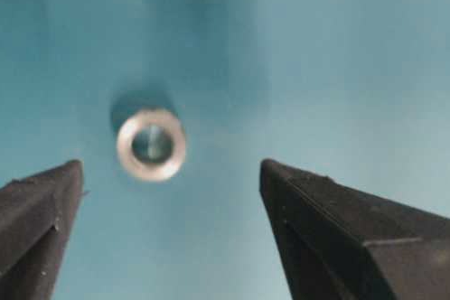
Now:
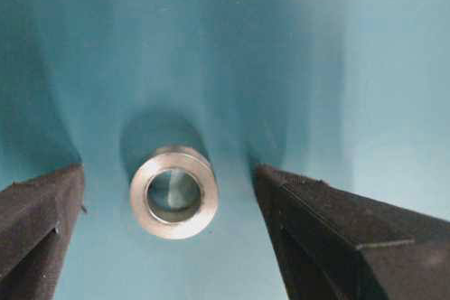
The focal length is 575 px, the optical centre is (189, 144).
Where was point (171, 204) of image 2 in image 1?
[150, 155]
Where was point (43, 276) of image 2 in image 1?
on the gripper
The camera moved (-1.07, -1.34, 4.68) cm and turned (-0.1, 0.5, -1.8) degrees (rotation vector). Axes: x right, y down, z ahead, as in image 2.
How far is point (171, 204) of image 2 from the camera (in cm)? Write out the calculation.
Match in image 1: (150, 155)
Lens distortion: small
With the camera's turn undone = (150, 155) rotated by (0.1, -0.5, 1.8) degrees = (145, 153)
Shift in y = 153 - 204 = -51 px
Pixels from centre = 153 - 144 = 9 px
Depth = (focal length * move down - pixels from centre * move ahead) / shift = (575 * (-1.34) - 9 * 4.68) / (-51) = (-770.5 - 42.12) / (-51) = -812.62 / (-51) = 15.9 cm
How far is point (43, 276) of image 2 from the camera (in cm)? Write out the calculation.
Match in image 1: it moves with the camera, so can't triangulate
Depth: about 13.1 cm
